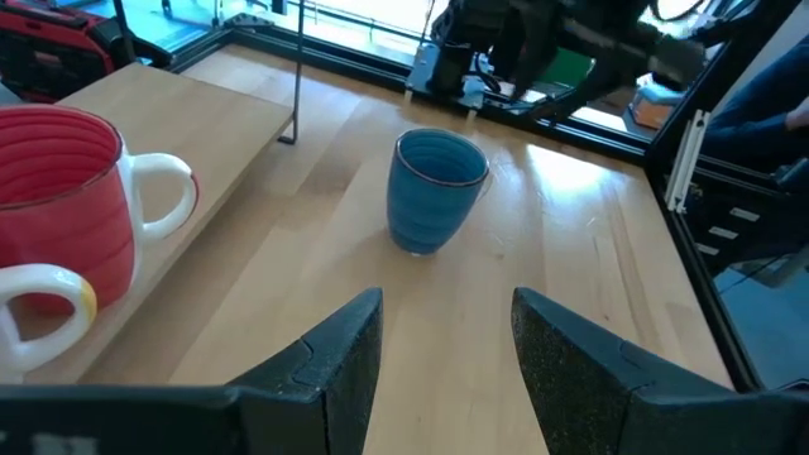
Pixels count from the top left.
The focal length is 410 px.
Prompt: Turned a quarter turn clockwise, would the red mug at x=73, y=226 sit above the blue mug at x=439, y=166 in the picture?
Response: yes

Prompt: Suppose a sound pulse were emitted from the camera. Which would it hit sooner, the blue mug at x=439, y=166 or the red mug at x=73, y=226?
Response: the red mug

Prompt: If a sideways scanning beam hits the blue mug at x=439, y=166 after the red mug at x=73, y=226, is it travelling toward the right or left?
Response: right

